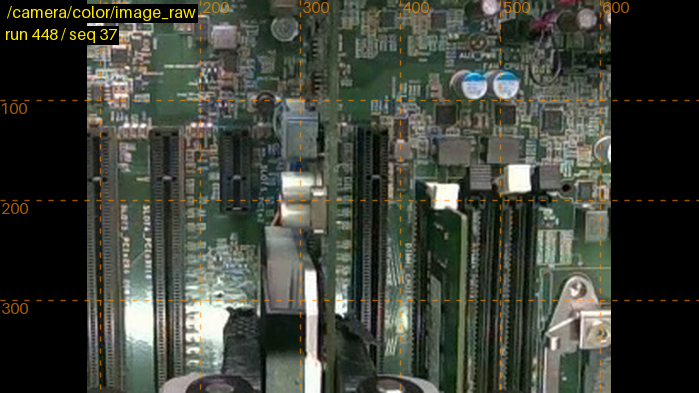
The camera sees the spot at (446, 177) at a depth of 21.3 centimetres.
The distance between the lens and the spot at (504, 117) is 21.2 centimetres.
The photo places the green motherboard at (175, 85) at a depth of 19.5 centimetres.
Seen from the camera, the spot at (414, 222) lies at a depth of 21.4 centimetres.
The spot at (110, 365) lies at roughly 20.7 centimetres from the camera.
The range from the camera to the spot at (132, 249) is 20.2 centimetres.
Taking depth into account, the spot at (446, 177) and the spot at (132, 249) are 9.9 centimetres apart.
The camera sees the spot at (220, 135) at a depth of 19.8 centimetres.
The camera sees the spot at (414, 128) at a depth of 20.9 centimetres.
